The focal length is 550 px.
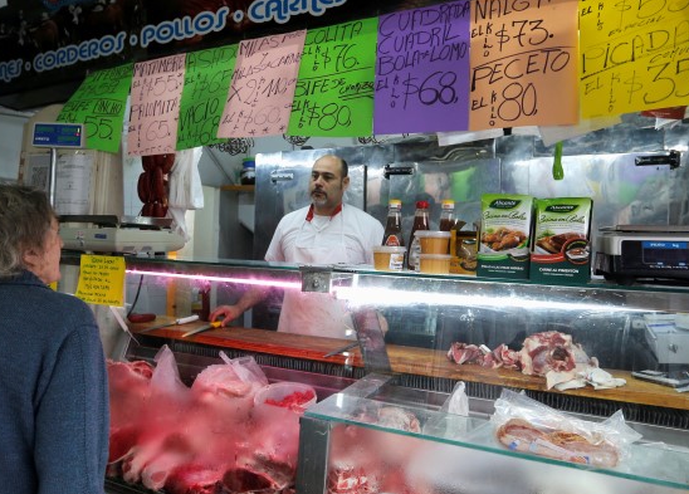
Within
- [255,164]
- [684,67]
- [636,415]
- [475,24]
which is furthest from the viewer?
[255,164]

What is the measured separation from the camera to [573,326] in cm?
232

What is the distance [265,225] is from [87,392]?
205 inches

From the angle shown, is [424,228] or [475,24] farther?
[424,228]

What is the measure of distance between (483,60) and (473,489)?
53.5 inches

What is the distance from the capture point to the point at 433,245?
2.03 meters

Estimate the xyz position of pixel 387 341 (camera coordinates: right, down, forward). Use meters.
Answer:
(0.18, 0.39, 2.28)

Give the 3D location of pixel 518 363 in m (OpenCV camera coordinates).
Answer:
(0.76, 0.52, 2.45)

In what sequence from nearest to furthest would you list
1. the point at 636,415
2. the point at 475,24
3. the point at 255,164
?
1. the point at 475,24
2. the point at 636,415
3. the point at 255,164

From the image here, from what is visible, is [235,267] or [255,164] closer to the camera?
[235,267]

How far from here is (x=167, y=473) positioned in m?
2.07

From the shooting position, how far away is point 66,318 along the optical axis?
150 cm

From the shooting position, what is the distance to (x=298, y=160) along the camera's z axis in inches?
256

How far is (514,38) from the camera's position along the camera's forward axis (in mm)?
1825

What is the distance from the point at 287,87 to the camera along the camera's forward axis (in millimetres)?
2162

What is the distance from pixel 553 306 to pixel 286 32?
148cm

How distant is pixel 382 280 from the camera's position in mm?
1867

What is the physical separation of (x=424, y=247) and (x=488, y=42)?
0.72 metres

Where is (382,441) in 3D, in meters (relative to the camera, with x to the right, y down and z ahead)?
(0.12, 0.62, 1.74)

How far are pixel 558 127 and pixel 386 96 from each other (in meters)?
0.58

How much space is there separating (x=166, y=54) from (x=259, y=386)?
5.15 ft

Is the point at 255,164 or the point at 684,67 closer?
the point at 684,67

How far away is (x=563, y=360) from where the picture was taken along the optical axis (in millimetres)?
2381
